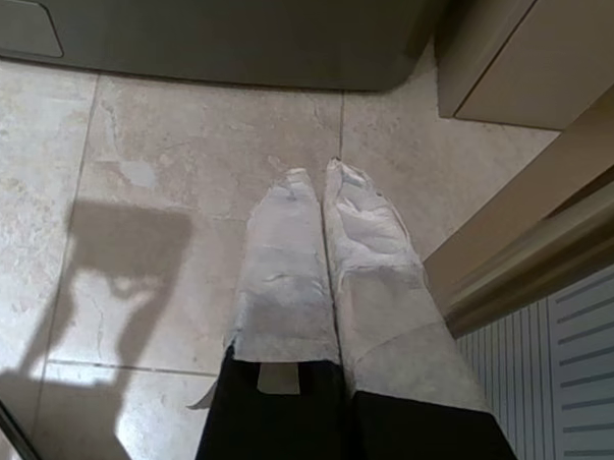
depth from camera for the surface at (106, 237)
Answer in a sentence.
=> From the viewpoint of this photo, the surface at (106, 237) is 78.7 cm away.
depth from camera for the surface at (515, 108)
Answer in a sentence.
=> The camera sees the surface at (515, 108) at a depth of 85.4 cm.
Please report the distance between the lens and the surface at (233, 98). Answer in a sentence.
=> Measured from the camera, the surface at (233, 98) is 86.7 cm away.
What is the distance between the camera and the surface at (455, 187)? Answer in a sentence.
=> Measured from the camera, the surface at (455, 187) is 86.5 cm away.
